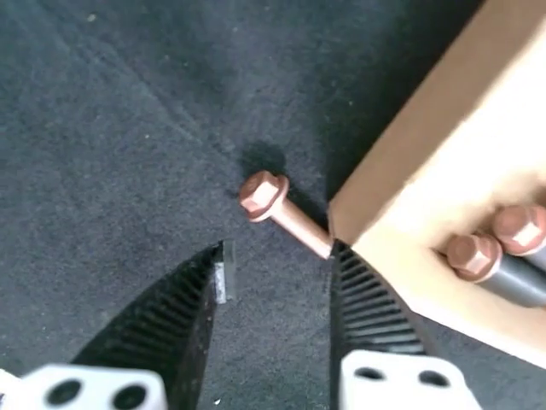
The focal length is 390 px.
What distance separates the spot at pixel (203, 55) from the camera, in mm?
Approximately 120mm
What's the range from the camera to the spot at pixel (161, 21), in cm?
Approximately 11.7cm
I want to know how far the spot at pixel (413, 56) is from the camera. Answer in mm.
Approximately 116mm
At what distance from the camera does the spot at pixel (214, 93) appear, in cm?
Approximately 12.6cm
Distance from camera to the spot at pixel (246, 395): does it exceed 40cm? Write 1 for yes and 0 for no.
0
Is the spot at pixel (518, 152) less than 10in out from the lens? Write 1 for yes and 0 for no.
1
